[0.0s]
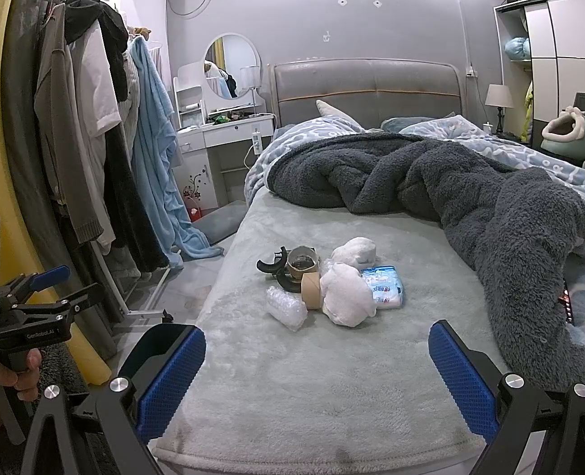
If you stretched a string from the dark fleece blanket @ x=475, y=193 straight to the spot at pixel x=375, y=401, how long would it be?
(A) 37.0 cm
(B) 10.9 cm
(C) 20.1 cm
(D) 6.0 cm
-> A
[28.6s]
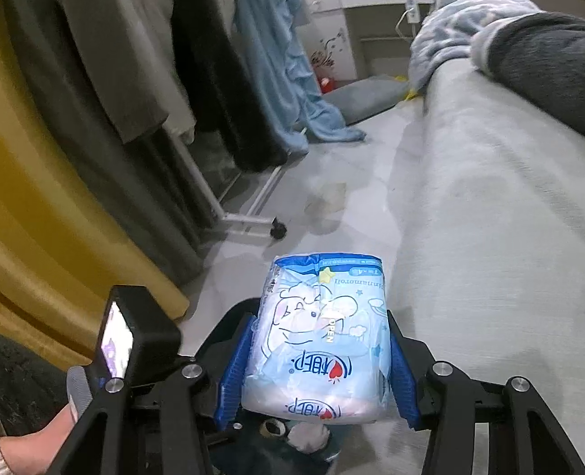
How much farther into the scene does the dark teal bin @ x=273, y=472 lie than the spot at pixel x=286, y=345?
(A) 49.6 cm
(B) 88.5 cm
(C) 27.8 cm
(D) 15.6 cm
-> C
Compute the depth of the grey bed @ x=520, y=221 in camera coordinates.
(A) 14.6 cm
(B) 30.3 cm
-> A
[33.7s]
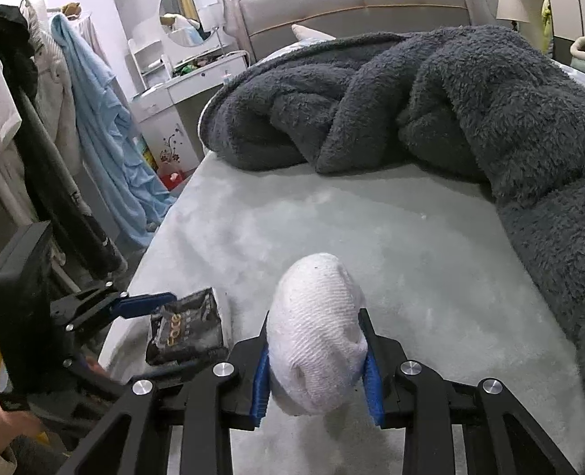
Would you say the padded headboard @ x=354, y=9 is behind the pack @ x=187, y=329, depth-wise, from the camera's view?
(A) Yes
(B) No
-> A
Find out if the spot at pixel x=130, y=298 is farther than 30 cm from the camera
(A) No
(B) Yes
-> A
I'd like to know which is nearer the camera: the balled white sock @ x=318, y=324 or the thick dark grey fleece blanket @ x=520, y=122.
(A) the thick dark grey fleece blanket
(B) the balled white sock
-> B
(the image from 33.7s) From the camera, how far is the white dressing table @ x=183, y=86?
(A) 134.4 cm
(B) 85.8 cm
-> A
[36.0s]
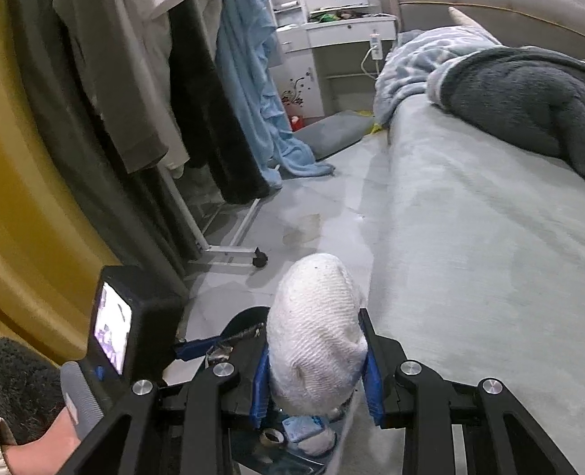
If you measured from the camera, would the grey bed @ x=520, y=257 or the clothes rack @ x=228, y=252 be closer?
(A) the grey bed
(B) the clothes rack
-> A
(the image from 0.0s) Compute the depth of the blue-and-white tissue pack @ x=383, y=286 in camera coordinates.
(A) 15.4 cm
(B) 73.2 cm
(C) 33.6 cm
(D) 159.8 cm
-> C
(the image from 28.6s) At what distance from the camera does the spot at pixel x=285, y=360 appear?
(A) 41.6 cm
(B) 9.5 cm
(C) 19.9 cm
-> B
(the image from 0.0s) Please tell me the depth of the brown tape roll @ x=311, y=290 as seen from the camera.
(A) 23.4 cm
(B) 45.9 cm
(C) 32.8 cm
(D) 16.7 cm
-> C
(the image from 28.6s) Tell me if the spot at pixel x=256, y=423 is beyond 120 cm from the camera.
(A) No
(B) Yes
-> A
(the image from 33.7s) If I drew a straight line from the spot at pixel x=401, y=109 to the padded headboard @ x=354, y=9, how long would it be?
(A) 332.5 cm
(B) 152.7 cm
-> B
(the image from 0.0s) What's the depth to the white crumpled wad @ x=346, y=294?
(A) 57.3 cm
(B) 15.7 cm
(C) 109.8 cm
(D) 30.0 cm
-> D
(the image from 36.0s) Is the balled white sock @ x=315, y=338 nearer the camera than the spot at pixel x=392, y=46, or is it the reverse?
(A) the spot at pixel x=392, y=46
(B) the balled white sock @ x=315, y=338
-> B
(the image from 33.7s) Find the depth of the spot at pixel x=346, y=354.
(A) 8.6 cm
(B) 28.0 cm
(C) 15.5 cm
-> A
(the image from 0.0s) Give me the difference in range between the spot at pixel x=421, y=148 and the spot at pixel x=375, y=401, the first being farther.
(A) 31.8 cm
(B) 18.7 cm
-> A
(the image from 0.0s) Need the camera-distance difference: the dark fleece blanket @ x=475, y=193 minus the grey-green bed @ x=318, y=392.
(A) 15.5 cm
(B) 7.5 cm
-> A
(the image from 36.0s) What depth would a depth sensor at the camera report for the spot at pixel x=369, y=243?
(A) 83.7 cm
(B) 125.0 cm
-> A
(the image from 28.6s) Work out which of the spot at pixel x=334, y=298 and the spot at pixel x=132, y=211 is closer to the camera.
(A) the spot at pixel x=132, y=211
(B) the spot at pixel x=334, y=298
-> B
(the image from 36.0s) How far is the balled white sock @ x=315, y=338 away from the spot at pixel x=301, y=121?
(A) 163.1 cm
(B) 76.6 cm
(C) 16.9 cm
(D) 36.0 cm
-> A
